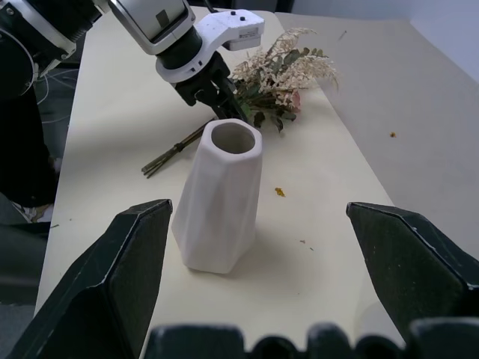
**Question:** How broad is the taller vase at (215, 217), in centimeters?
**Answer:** 6.0

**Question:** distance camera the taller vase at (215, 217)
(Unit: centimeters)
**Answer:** 22.5

